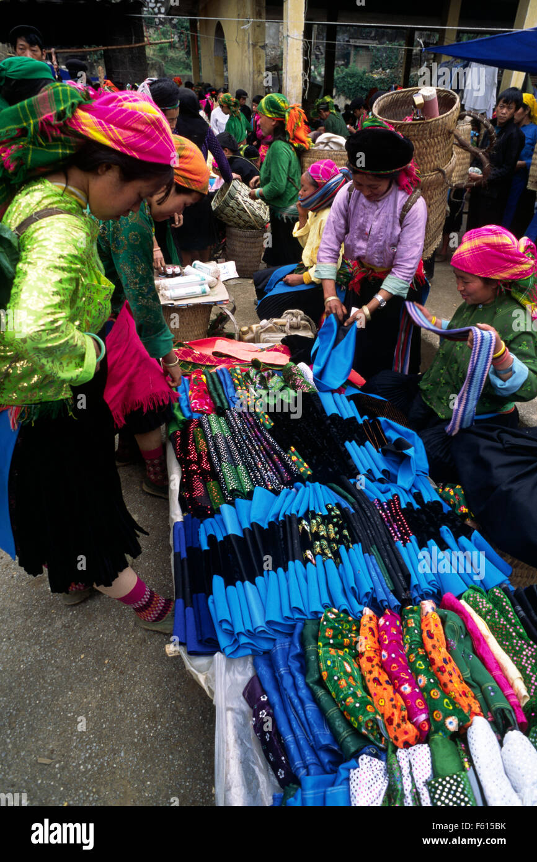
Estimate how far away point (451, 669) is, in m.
1.540
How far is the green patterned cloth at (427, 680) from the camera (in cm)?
150.9
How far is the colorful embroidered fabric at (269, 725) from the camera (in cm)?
152.4
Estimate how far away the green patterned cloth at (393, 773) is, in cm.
133.8
